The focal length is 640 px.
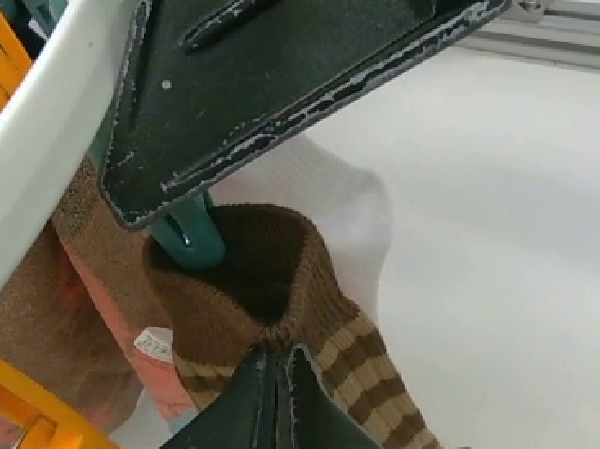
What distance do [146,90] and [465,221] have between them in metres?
0.446

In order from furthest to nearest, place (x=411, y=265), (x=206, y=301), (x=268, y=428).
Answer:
1. (x=411, y=265)
2. (x=206, y=301)
3. (x=268, y=428)

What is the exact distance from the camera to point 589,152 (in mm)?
546

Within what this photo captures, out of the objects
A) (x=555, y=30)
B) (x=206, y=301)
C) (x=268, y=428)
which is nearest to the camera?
(x=268, y=428)

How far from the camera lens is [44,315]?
0.268 metres

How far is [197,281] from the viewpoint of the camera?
14.8 cm

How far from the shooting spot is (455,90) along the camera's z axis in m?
0.633

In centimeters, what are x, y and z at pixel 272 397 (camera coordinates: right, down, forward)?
(-0.5, 3.0, 10.7)

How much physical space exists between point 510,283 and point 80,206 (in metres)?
0.352

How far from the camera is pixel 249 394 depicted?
0.349 feet

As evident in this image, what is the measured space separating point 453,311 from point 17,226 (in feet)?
1.391

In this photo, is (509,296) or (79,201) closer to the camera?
(79,201)

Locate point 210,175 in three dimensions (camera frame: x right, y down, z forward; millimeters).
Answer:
(-17, -9, 121)

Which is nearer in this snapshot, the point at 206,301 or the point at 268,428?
the point at 268,428

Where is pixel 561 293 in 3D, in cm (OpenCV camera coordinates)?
(19.2, 5.1, 47.3)

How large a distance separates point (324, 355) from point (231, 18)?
81 mm

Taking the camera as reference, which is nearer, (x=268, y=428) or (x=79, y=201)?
(x=268, y=428)

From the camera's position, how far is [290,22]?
0.117 meters

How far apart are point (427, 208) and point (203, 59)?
1.488 ft

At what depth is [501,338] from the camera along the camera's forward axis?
464mm

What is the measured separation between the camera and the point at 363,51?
0.377ft

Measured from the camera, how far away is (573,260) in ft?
1.599

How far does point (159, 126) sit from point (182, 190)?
0.013 metres
